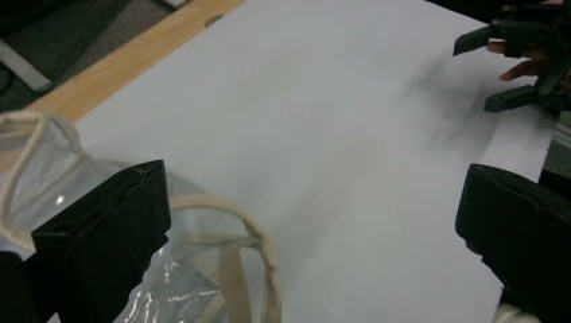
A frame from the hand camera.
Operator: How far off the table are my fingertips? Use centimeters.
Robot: Roughly 19.6 cm.
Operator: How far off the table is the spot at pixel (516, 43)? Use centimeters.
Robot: Roughly 8.6 cm.
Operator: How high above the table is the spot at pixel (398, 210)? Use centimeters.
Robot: Roughly 0.0 cm.
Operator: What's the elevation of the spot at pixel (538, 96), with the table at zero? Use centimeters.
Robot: Roughly 8.9 cm.
